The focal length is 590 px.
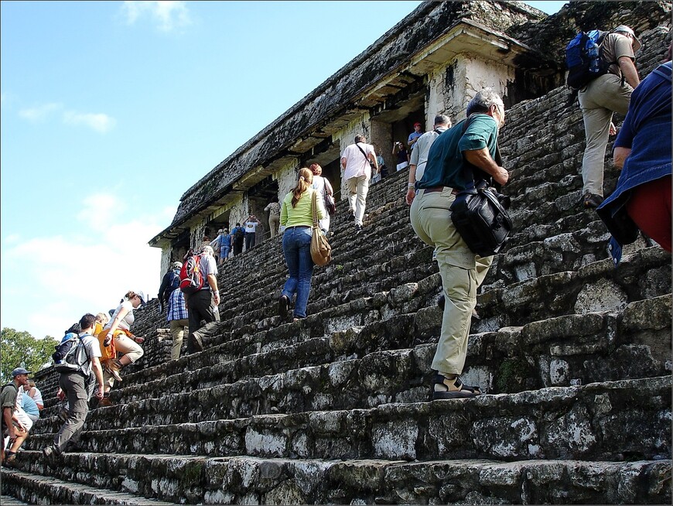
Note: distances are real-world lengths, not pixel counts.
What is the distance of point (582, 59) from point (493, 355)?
293 centimetres

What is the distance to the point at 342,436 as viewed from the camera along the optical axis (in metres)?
3.22

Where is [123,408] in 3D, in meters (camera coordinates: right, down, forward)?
(-2.39, 1.74, 6.62)

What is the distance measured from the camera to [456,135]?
321 centimetres

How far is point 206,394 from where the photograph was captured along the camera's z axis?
4.97 m

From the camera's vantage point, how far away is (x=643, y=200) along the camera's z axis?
6.86 ft

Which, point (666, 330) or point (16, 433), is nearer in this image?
point (666, 330)

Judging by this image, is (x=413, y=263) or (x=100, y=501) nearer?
(x=100, y=501)

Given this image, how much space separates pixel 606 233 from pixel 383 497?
211 centimetres

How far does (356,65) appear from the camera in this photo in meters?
15.4

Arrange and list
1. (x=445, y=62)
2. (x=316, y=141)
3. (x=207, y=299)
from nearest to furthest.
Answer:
(x=207, y=299) → (x=445, y=62) → (x=316, y=141)

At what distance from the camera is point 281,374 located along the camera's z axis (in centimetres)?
425

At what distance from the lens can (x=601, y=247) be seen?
11.8ft

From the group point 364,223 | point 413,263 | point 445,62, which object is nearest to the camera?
point 413,263

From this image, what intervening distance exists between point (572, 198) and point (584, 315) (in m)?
2.18

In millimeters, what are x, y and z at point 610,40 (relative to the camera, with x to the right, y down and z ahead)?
(2191, -1697, 4711)

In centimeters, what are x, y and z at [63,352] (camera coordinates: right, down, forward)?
(-313, 114, 676)

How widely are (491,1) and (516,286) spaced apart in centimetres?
1180

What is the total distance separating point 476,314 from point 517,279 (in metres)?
0.68

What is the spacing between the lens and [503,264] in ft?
13.6

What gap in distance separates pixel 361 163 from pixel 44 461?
5.94m

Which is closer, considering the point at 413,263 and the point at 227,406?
the point at 227,406

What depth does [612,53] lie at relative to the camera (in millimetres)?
4672
